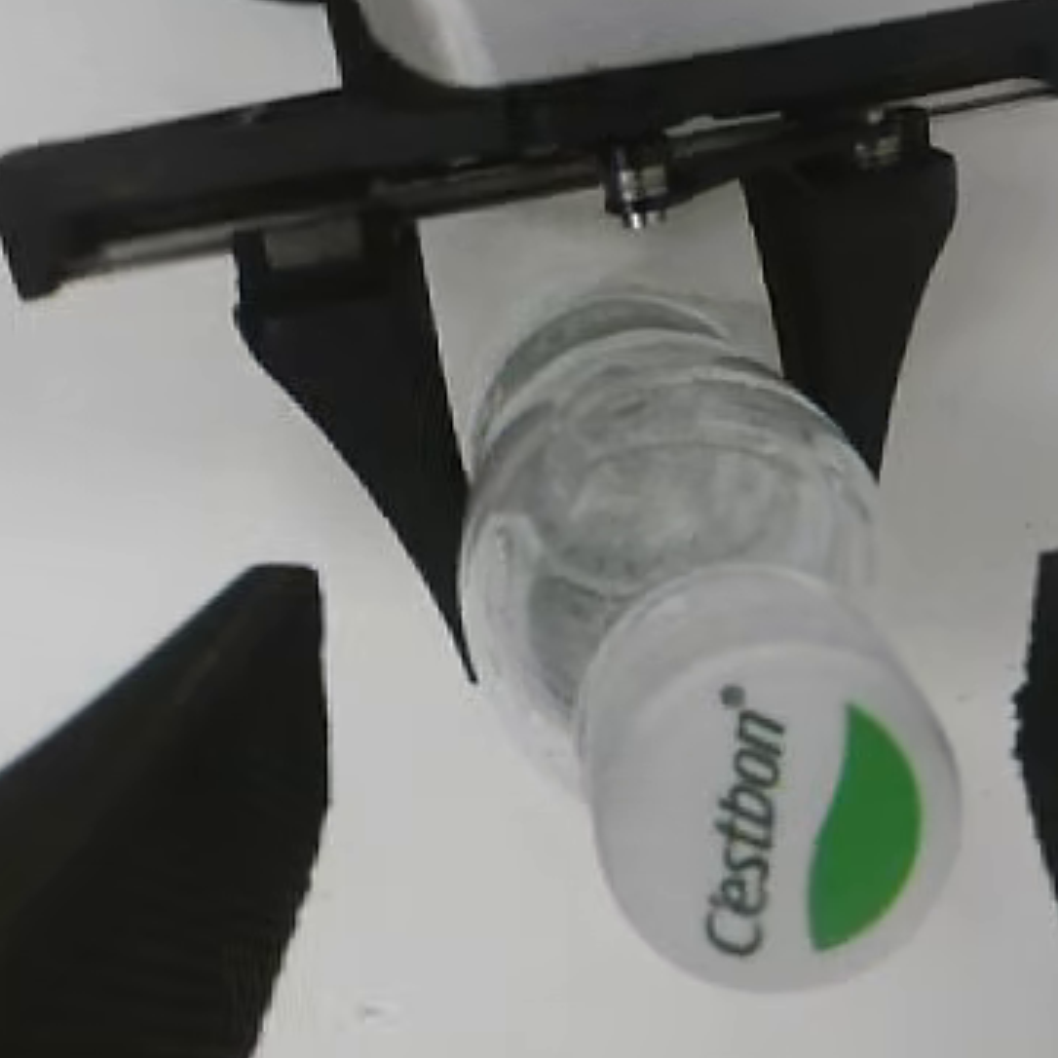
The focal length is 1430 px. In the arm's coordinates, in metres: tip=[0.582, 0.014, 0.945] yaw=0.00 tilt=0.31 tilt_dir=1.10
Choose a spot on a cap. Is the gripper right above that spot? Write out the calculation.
Cap: at (787, 813)
Spot straight below the gripper: (685, 670)
Gap right in the image ≈ 0.008 m
Gap up in the image ≈ -0.012 m
Image right, in the arm's axes = (cos(yaw), sin(yaw)) = (cos(0.00), sin(0.00)) = (1.000, 0.000)
Image up, in the arm's axes = (-sin(yaw), cos(yaw)) = (0.000, 1.000)
Move = gap right * image right + gap up * image up = 0.008 * (1.000, 0.000) + (-0.012) * (0.000, 1.000) = (0.008, -0.012) m
Target = tip + move = (0.582, 0.014) + (0.008, -0.012) = (0.590, 0.002) m
Distance to move = sqrt(0.008^2 + (-0.012)^2) = 0.014 m
Lined up (within 0.02 m)? 0.014 < 0.02, so yes
